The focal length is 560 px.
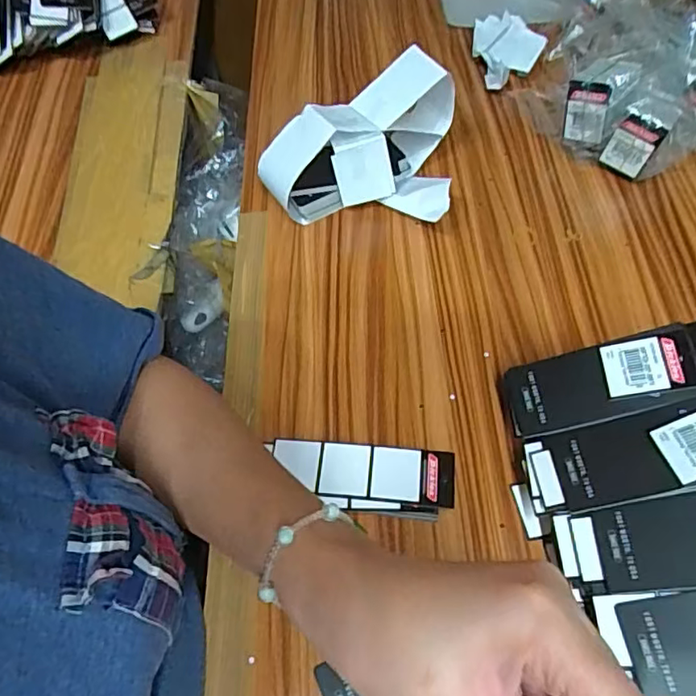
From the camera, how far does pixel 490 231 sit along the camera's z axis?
48.1 cm

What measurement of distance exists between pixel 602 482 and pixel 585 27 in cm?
44.9

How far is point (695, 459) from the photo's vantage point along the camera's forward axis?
30.6 centimetres

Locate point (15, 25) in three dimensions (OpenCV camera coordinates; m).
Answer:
(-0.337, -0.327, 0.583)

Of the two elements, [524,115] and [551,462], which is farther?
[524,115]

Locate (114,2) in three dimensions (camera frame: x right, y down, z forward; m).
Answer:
(-0.253, -0.375, 0.625)

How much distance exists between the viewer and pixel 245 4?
0.999 metres

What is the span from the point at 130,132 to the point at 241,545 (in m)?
0.471

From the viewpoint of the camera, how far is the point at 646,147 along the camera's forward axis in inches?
18.43

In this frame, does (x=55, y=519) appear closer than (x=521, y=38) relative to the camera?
Yes

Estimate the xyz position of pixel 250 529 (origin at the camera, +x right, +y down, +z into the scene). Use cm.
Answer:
(-4.1, 7.7, 23.4)

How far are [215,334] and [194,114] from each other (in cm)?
24.5

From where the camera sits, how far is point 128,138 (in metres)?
0.557

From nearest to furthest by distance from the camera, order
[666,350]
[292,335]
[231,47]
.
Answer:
[666,350], [292,335], [231,47]

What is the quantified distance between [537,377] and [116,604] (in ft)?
0.900

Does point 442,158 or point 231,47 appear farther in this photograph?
point 231,47

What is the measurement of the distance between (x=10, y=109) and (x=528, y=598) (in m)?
0.682

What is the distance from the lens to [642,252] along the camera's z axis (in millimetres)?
472

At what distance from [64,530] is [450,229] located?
1.257 ft

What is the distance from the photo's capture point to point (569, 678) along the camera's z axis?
152mm

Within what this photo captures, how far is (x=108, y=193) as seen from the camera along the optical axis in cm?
51.9

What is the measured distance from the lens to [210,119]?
0.620 meters

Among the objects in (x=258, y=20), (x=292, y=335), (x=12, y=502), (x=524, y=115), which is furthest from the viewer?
(x=258, y=20)
